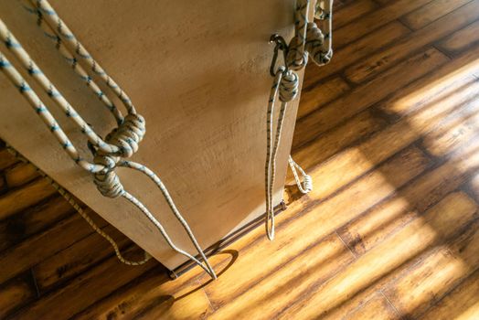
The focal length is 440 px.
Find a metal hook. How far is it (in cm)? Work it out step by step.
Position in the image: (276, 48)
Edge pixels: (275, 75), (279, 35)
Size in the image = √((279 − 275)² + (75 − 35)²) = 40 px
Physical size ≈ 6.6 cm
Distance from the camera = focal length × physical size / size in the image = 440 × 6.6 / 40 = 72.6 cm
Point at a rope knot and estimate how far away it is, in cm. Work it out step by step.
Position in the image: (126, 150)
Edge pixels: (101, 194), (136, 114)
Size in the image = √((136 − 101)² + (194 − 114)²) = 87 px
Physical size ≈ 12.7 cm
Distance from the camera = focal length × physical size / size in the image = 440 × 12.7 / 87 = 64.2 cm
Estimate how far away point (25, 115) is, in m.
0.59
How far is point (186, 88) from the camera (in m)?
0.71
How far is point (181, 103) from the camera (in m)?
0.73
